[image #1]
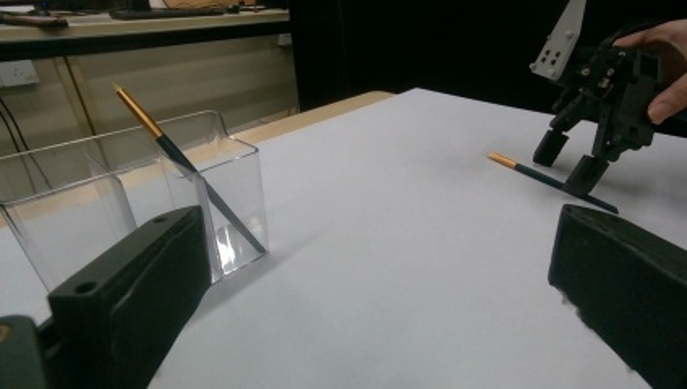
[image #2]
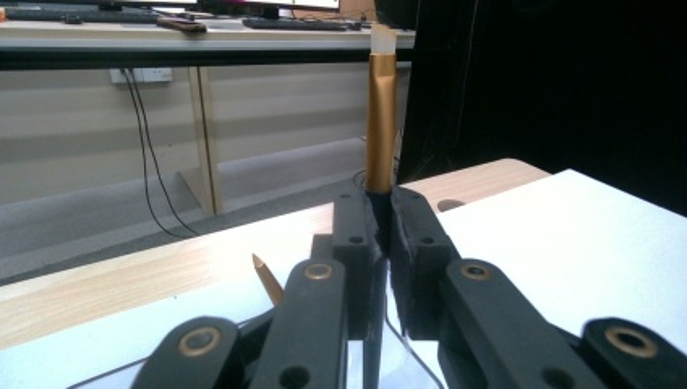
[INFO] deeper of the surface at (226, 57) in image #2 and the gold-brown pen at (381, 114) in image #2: surface at (226, 57) in image #2
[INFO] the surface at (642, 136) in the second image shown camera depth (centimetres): 103.1
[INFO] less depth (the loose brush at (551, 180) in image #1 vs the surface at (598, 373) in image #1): surface at (598, 373) in image #1
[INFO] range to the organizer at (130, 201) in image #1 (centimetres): 18.2
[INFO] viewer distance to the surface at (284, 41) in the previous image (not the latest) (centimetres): 187.3
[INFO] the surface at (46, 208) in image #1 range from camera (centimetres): 15.6
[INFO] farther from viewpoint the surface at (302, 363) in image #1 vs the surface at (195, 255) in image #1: surface at (302, 363) in image #1
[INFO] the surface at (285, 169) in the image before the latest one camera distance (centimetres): 40.0
